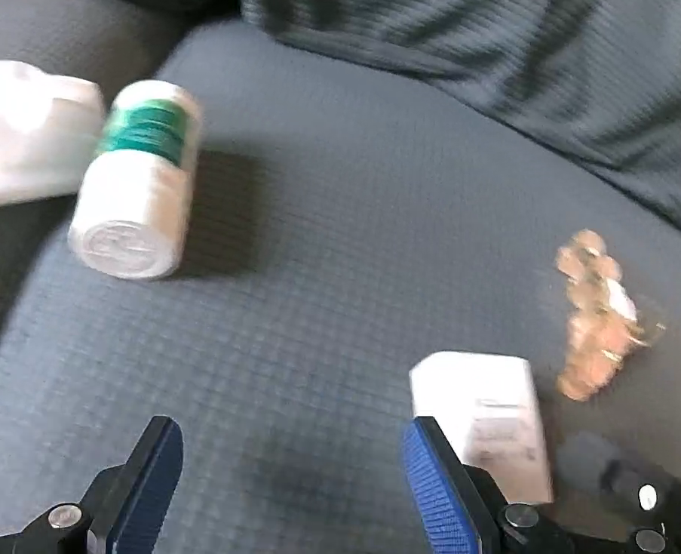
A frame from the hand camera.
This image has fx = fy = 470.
i need the depth for point <125, 225>
Answer: Depth: 149 millimeters.
Quick one: point <527, 101> nearer the lens than point <414, 259>?
Answer: No.
How much distance separates the camera from point <27, 0>?
Answer: Close to 219 millimeters.
Quick sanity check: point <614, 329> more than 100 millimeters out from the camera?
Answer: Yes.
Give me the depth of point <103, 242>.
Answer: It's 152 millimeters away.
what depth is point <61, 67> at
Answer: Around 205 millimeters.
